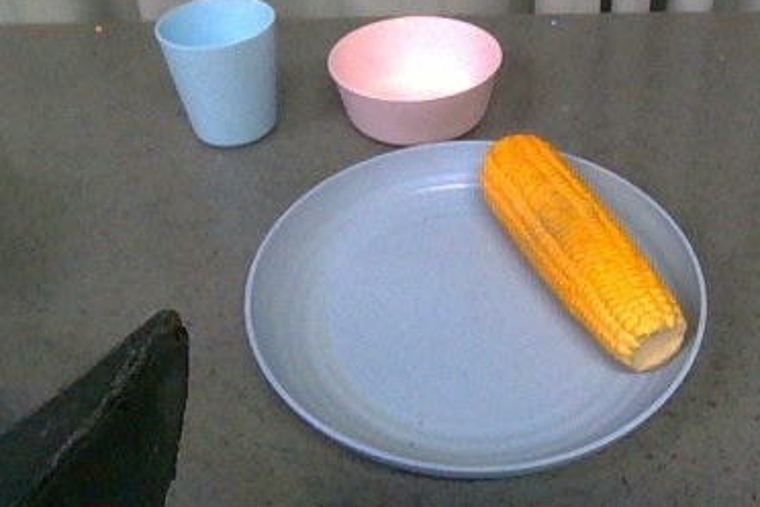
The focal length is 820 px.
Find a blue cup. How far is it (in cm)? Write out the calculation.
Pixel: (223, 101)
Endpoints: (169, 73), (276, 69)
Size in the image = sqrt((276 - 169)^2 + (73 - 69)^2) = 107 px
Physical size: about 6.7 cm
Distance = focal length * physical size / size in the image = 820 * 6.7 / 107 = 51.3 cm
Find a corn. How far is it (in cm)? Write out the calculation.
Pixel: (560, 223)
Endpoints: (545, 281), (618, 221)
Size in the image = sqrt((618 - 545)^2 + (281 - 221)^2) = 94 px
Physical size: about 4.7 cm
Distance = focal length * physical size / size in the image = 820 * 4.7 / 94 = 41.0 cm
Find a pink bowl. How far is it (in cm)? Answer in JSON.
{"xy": [415, 76], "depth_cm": 61.1}
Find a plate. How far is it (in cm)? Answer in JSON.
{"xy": [401, 321], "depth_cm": 41.1}
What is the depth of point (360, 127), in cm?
56.3
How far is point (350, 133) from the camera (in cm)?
57.0
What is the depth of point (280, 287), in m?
0.416
